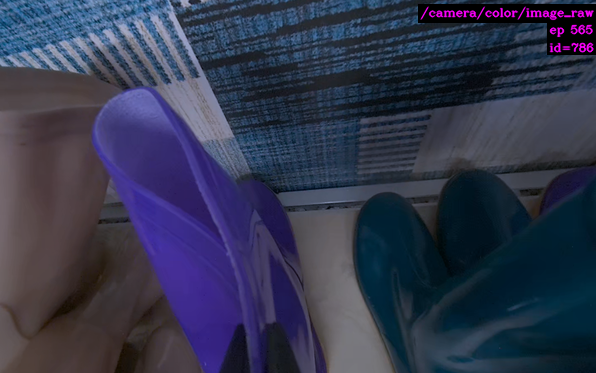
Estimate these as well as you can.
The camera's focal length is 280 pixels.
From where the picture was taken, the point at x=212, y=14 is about 20.8 cm away.
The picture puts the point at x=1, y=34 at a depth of 20.2 cm.
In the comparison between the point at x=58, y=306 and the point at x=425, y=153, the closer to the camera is the point at x=58, y=306.
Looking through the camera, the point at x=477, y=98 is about 29.7 cm away.
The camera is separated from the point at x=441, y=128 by 33.0 cm.
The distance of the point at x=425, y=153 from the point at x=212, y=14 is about 27.9 cm.
